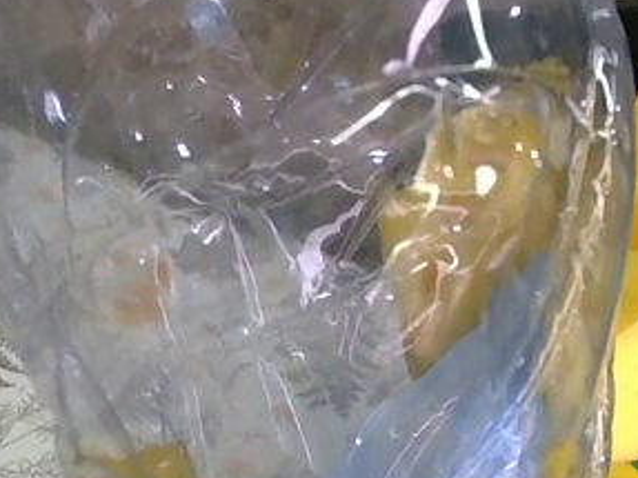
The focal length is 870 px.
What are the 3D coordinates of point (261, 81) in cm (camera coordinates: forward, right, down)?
(5.9, -0.4, -1.1)

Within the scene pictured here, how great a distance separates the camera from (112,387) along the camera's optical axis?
0.058 meters

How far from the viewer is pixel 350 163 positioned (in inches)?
2.36

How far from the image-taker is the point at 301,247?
5.8 cm

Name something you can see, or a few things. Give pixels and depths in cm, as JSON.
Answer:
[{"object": "bottle", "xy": [263, 207], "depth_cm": 5.8}]

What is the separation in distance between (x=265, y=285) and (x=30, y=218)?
0.016 metres

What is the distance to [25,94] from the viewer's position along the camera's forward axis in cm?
5.8

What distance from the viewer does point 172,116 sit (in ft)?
0.189

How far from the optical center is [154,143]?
0.189 ft

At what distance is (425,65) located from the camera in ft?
0.204

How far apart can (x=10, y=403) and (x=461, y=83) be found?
0.496m

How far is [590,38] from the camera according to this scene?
0.220 feet

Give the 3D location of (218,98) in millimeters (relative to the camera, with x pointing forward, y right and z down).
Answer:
(58, -7, -9)
